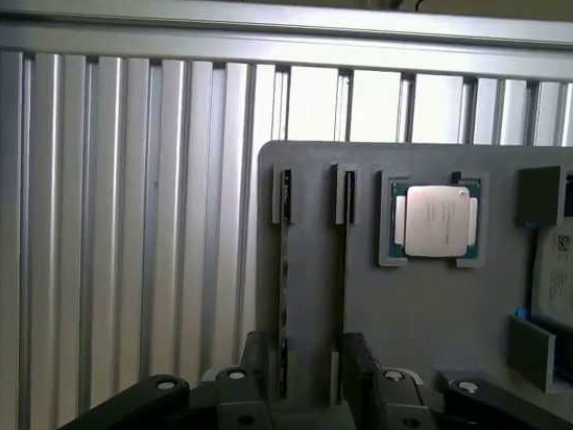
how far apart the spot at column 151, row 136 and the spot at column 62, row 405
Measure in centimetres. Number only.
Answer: 18.7
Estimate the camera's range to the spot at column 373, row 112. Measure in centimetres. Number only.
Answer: 26.4
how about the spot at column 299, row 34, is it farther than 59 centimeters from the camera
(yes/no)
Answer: no
